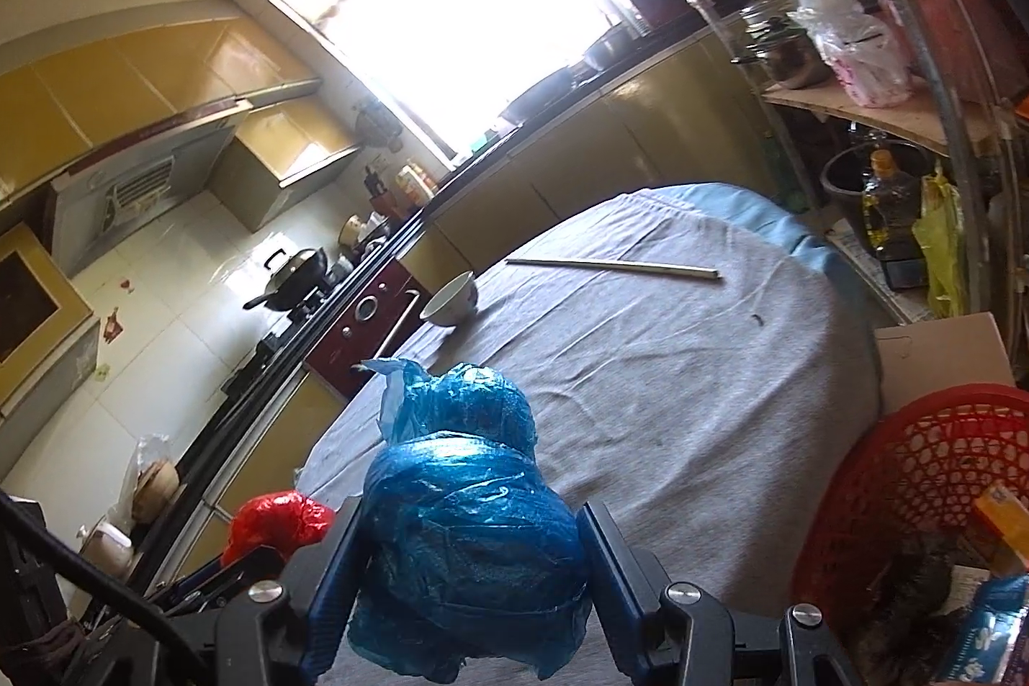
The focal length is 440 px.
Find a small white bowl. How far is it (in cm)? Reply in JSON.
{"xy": [455, 302], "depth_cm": 71.2}
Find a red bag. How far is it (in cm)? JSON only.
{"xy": [287, 520], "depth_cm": 19.8}
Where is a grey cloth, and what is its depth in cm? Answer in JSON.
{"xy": [703, 409], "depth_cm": 26.1}
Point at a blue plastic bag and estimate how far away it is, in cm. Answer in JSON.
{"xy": [475, 569], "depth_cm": 9.5}
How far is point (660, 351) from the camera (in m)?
0.337
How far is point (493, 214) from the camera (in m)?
1.633
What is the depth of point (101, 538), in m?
0.743
